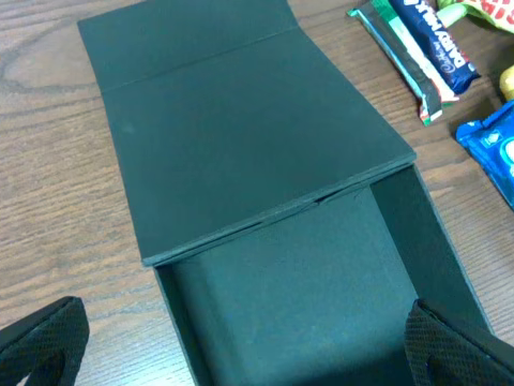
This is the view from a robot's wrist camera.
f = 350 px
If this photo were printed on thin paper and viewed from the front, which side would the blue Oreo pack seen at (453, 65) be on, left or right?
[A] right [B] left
[A] right
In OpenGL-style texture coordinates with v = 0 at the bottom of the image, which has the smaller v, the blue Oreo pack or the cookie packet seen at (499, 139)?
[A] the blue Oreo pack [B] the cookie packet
[B] the cookie packet
